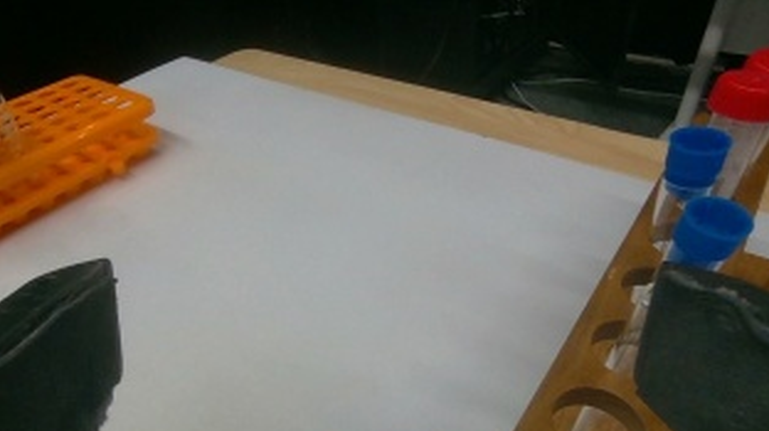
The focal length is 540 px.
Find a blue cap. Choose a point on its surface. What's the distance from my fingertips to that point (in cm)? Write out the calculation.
Where the fingertips would meet: pixel (364, 281), depth ≈ 11.2 cm
Blue cap: pixel (698, 144), depth ≈ 16.6 cm
Forward = object depth − fingertip depth = 16.6 − 11.2 = 5.4 cm
Right of the fingertips ≈ 10.9 cm
Down from the fingertips ≈ -4.0 cm
Distance = √(forward² + right² + down²) = √(5.4² + 10.9² + (-4.0)²) = 12.8 cm
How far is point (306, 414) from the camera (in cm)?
24.9
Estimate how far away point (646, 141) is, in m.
0.435
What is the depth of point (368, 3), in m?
1.519
